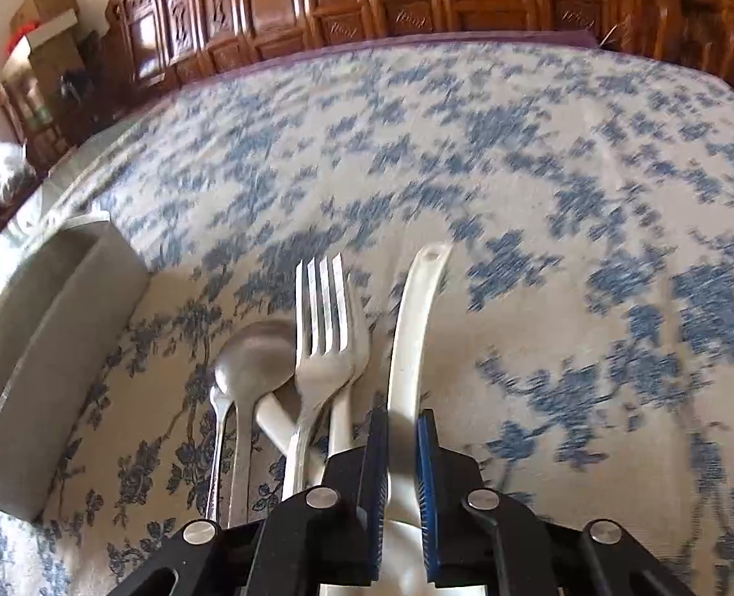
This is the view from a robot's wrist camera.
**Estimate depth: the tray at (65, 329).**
18.4 centimetres

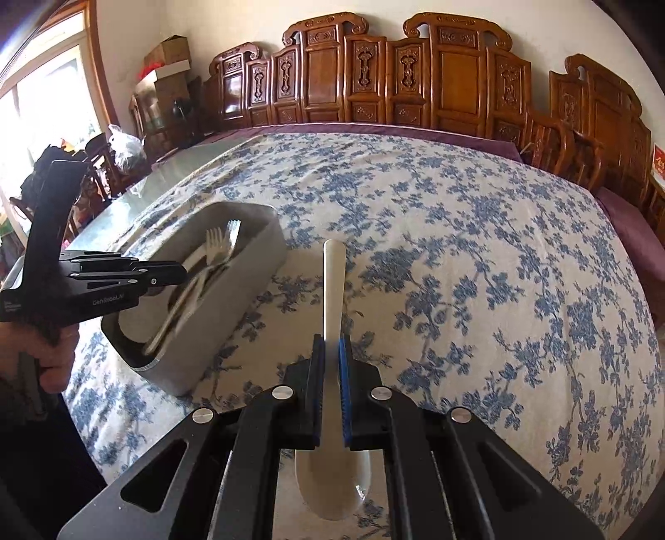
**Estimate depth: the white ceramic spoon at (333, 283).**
15.1 centimetres

